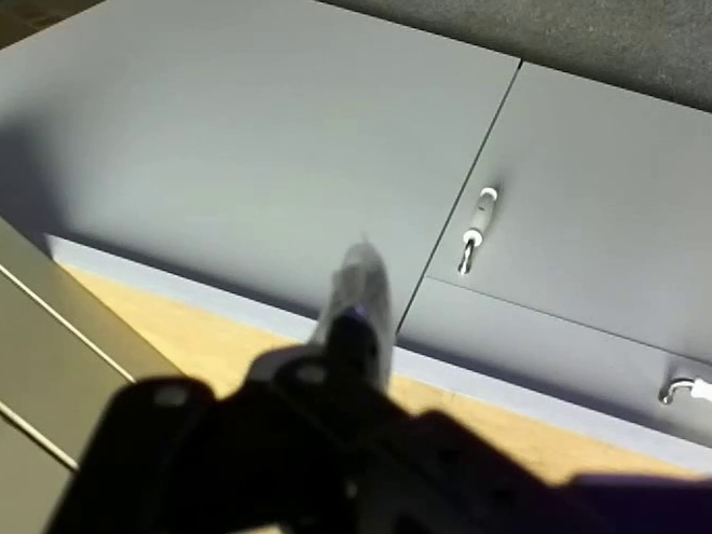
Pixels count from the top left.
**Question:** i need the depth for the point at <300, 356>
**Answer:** 12.0 cm

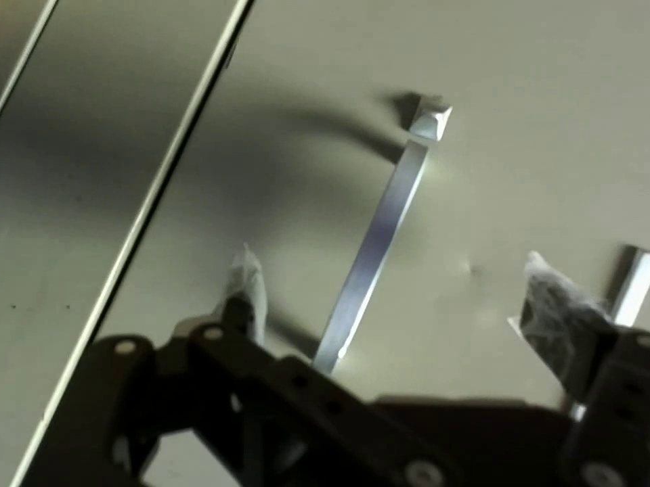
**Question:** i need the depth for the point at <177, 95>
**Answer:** 18.8 cm

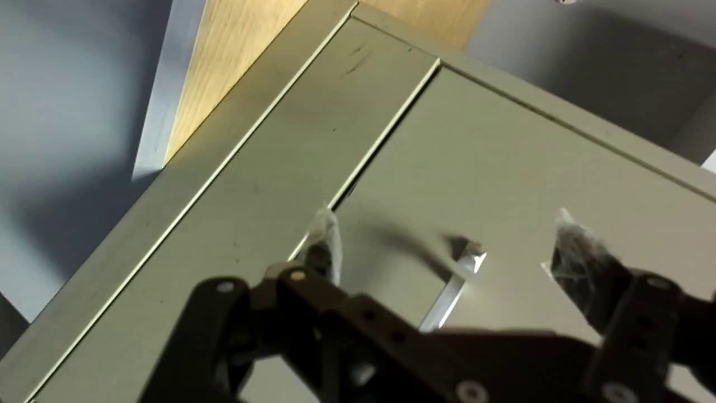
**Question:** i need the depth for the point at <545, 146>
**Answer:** 25.3 cm

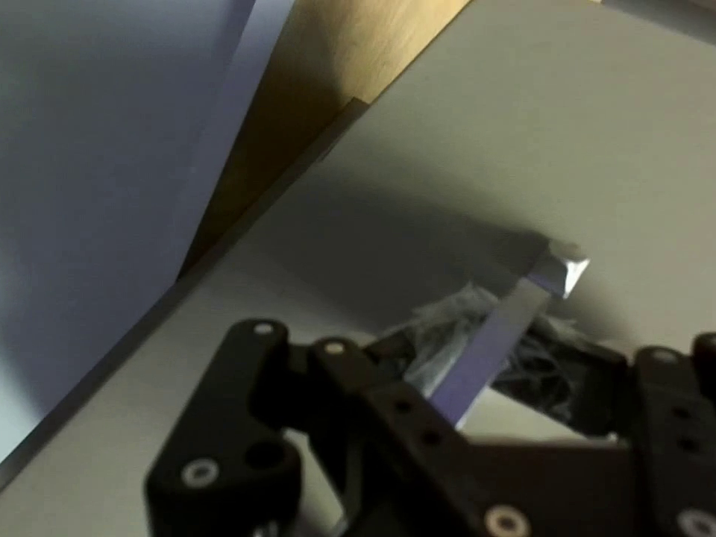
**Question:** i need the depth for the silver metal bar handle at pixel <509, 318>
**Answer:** 14.0 cm

